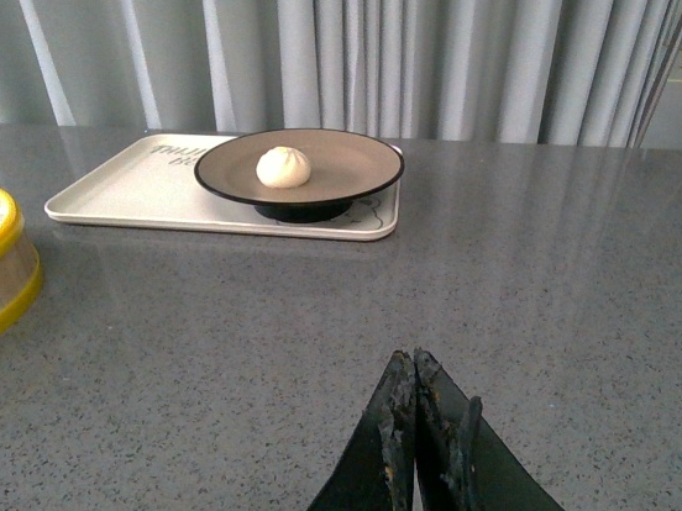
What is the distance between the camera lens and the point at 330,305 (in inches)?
15.67

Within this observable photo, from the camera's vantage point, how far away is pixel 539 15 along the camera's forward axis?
0.654m

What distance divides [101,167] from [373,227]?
367mm

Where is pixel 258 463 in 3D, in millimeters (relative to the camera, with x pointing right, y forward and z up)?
(-45, 274, -115)

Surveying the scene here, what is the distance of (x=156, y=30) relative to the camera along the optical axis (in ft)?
2.421

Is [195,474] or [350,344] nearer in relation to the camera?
[195,474]

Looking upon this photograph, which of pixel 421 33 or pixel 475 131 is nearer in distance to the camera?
pixel 421 33

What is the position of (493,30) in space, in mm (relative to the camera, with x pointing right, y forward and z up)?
(219, 694, 325)

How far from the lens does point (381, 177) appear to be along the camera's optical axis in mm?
528

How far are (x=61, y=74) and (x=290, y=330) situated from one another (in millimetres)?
663

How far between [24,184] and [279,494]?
1.847 feet

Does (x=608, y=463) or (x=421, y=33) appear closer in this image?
(x=608, y=463)

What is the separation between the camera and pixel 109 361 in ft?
1.142

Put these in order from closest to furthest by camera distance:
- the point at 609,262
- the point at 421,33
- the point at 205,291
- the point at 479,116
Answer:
the point at 205,291 → the point at 609,262 → the point at 421,33 → the point at 479,116

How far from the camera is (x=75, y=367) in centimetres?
34.4

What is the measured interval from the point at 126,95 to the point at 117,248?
46.7cm

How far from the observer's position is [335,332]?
1.211 feet

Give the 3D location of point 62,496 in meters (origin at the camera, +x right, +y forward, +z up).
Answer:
(-0.145, 0.260, -0.126)

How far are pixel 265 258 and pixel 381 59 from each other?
40.1 cm

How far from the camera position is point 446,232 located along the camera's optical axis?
1.652ft

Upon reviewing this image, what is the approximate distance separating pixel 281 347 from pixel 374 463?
294 millimetres

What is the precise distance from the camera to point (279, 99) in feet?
2.560

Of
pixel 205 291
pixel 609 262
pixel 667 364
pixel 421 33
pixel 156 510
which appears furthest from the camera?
pixel 421 33
